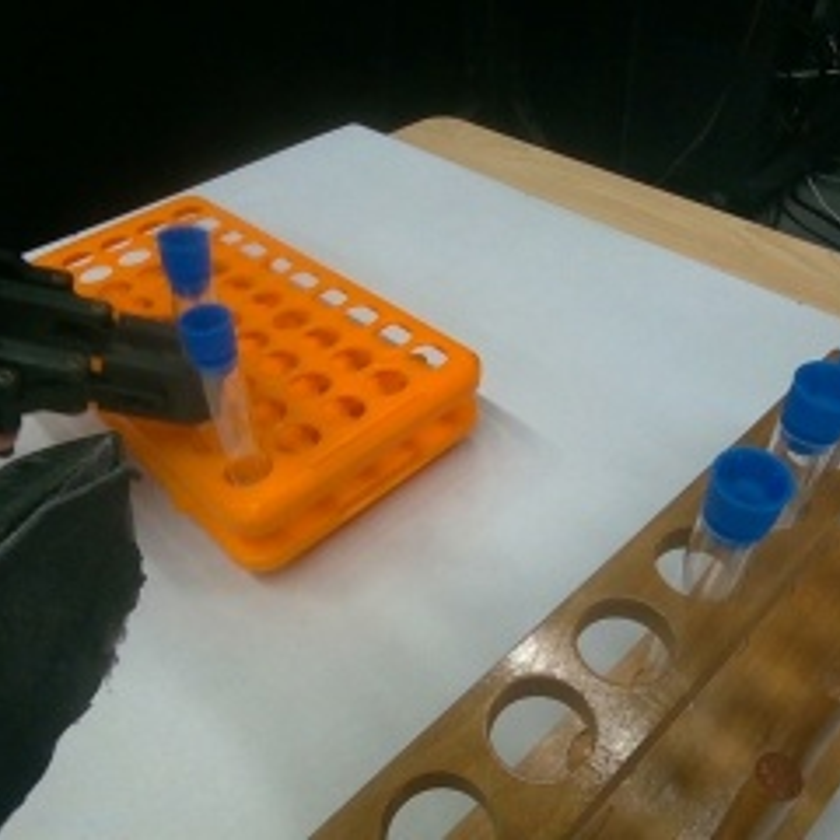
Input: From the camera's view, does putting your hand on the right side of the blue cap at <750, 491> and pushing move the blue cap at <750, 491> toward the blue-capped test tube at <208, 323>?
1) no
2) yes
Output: 2
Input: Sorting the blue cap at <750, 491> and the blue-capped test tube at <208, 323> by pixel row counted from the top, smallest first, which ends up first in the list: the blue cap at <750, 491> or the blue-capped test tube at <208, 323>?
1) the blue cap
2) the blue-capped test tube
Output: 2
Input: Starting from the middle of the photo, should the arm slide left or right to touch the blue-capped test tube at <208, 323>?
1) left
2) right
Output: 1
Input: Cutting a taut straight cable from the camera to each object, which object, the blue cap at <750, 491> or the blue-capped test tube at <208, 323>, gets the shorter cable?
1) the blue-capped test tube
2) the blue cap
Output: 2
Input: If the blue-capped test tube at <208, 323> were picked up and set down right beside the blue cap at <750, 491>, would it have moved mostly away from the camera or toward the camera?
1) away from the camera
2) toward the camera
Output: 2
